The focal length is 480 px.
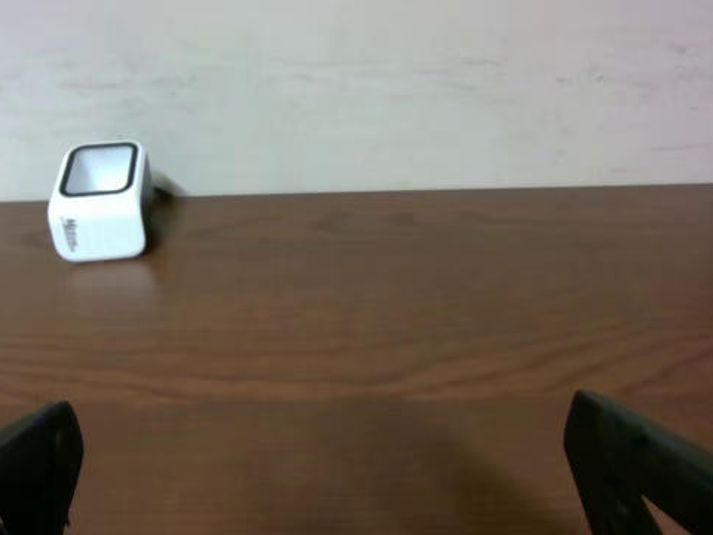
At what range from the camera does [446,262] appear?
455mm

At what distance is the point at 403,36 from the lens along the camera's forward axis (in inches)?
19.85

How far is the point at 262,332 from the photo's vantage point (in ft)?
1.202

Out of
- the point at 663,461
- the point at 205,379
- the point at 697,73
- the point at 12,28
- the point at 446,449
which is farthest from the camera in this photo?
the point at 697,73

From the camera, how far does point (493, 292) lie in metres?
0.415

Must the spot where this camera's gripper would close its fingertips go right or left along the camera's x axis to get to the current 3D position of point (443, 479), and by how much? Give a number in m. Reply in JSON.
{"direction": "right", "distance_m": 0.055}

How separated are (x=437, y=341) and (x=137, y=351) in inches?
8.73

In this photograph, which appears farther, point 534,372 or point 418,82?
point 418,82

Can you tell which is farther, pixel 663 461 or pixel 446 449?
pixel 446 449

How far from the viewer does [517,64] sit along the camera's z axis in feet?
1.730

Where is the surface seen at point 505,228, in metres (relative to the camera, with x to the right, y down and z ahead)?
(0.153, -0.041, 0.514)

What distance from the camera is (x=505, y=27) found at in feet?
1.668

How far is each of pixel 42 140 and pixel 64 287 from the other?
0.228 metres

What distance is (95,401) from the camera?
302 mm

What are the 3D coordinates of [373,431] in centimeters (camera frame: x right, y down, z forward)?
(1.0, 9.8, 29.0)

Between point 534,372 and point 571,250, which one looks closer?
point 534,372

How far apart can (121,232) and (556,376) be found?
0.383 m

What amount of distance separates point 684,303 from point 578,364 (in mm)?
131

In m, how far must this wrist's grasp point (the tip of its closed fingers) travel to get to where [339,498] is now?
0.180

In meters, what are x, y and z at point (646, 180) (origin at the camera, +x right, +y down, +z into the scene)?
(0.347, -0.104, 0.607)

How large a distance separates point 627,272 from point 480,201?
0.178m

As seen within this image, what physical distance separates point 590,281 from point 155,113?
47.4cm

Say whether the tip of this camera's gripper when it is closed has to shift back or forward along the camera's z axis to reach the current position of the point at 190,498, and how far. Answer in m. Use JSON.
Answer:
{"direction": "forward", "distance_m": 0.154}

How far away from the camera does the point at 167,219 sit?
528 millimetres

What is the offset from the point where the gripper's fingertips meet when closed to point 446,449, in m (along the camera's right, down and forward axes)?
(0.059, 0.069, 0.185)

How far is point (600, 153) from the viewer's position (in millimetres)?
585

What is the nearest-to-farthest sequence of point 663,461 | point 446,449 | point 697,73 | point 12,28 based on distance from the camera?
point 663,461
point 446,449
point 12,28
point 697,73
